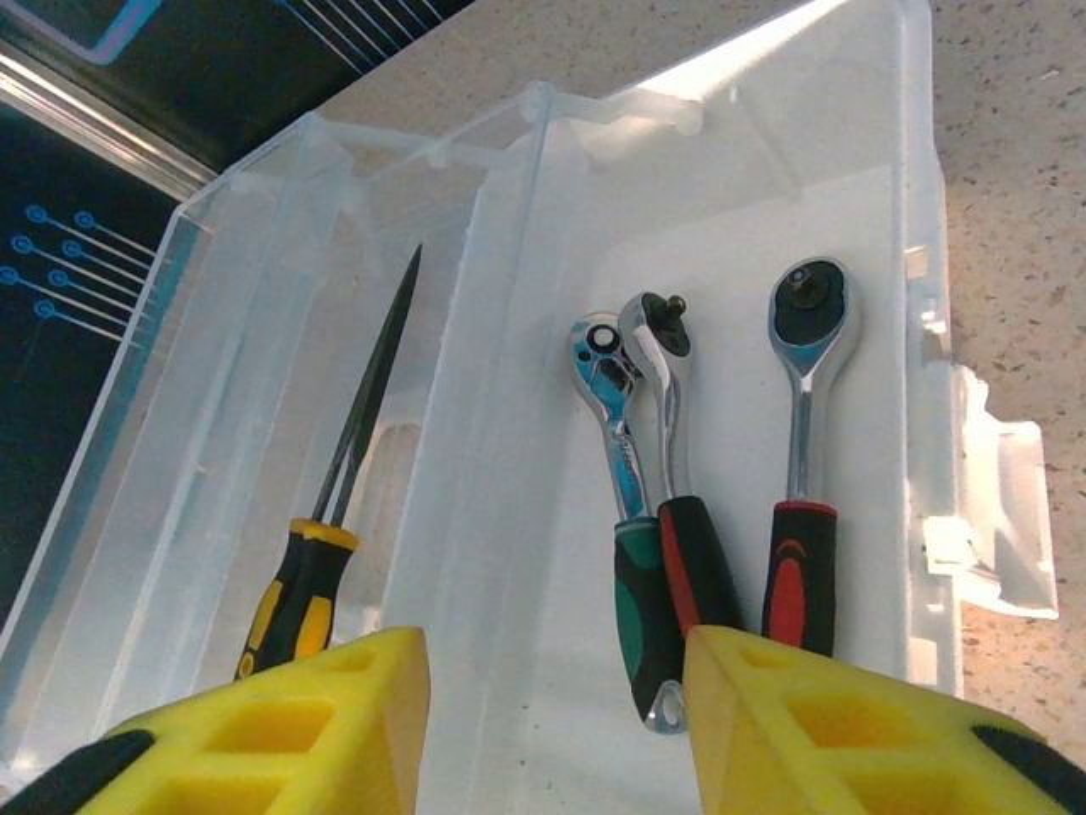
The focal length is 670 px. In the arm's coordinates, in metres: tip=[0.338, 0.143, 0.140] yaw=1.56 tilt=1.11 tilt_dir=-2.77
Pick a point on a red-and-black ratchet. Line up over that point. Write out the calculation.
Red-and-black ratchet: pixel (811, 306)
Going straight down, the gripper lands at: (834, 721)
Offset right in the picture ~ 0.025 m, ignoring height (the point only appears left of the landing spot because of the viewpoint)
Offset up in the picture ~ 0.120 m
Picture right, in the arm's axes = (cos(yaw), sin(yaw)) = (cos(1.56), sin(1.56)) = (0.011, 1.000)
Picture up, in the arm's axes = (-sin(yaw), cos(yaw)) = (-1.000, 0.011)
Move = offset right * picture right + offset up * picture up = 0.025 * (0.011, 1.000) + 0.120 * (-1.000, 0.011) = (-0.120, 0.026) m
Goal = tip + move = (0.338, 0.143) + (-0.120, 0.026) = (0.218, 0.169) m
Length of the move = sqrt((-0.120)**2 + 0.026**2) = 0.123 m
Lined up to begin with (within 0.02 m)? 0.123 >= 0.02, so no
